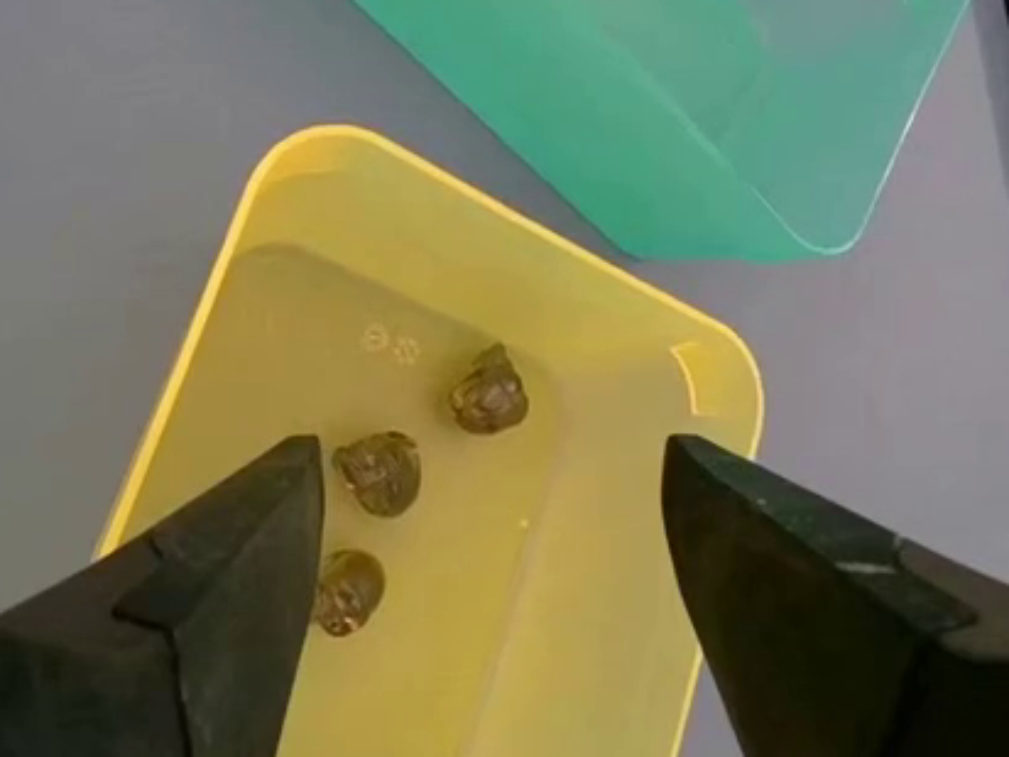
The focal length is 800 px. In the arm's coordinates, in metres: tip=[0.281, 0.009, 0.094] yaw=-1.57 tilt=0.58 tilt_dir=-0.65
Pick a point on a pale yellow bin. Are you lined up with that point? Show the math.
Pale yellow bin: at (508, 682)
Going straight down, the gripper lands at: (313, 456)
Offset right in the image ~ 0.052 m
Offset up in the image ~ -0.061 m
Image right, in the arm's axes = (cos(yaw), sin(yaw)) = (cos(-1.57), sin(-1.57)) = (0.001, -1.000)
Image up, in the arm's axes = (-sin(yaw), cos(yaw)) = (1.000, 0.001)
Move = offset right * image right + offset up * image up = 0.052 * (0.001, -1.000) + (-0.061) * (1.000, 0.001) = (-0.061, -0.052) m
Goal = tip + move = (0.281, 0.009) + (-0.061, -0.052) = (0.220, -0.043) m
Distance to move = sqrt((-0.061)**2 + (-0.052)**2) = 0.080 m
Lined up (within 0.02 m)? 0.080 >= 0.02, so no
